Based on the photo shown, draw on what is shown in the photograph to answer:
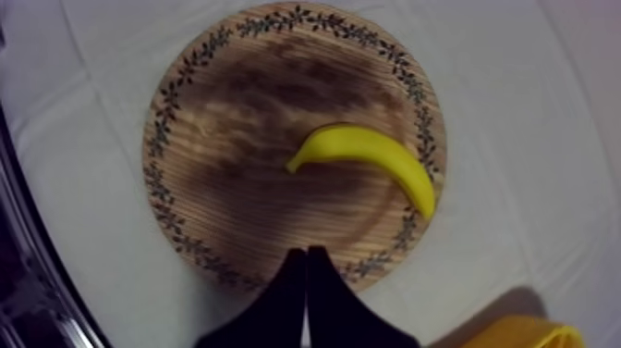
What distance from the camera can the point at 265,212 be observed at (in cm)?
34.4

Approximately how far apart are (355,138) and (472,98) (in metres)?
0.158

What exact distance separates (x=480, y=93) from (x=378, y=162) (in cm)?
16.1

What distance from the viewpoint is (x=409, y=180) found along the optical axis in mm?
322

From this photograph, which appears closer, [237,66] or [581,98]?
[237,66]

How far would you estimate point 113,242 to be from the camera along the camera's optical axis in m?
0.324

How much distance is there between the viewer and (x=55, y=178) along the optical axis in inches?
12.40

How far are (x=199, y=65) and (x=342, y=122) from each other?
15.4 cm

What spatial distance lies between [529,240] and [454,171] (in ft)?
0.472

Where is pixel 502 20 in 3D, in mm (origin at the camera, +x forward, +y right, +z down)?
(378, 227, -193)

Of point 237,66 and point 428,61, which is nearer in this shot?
point 237,66

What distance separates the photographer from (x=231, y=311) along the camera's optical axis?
341 mm

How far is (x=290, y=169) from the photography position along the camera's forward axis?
1.112ft

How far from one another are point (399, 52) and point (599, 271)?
0.439 meters

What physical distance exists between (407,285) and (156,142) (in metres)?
0.297

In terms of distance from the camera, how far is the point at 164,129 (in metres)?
0.326

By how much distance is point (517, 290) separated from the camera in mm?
386

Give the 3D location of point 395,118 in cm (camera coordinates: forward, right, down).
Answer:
(35.5, 7.6, -5.7)

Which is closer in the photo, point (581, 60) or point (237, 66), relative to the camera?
point (237, 66)

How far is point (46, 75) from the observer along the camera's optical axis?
31.2cm

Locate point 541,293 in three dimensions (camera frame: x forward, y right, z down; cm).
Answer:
(39.2, 29.4, 15.7)
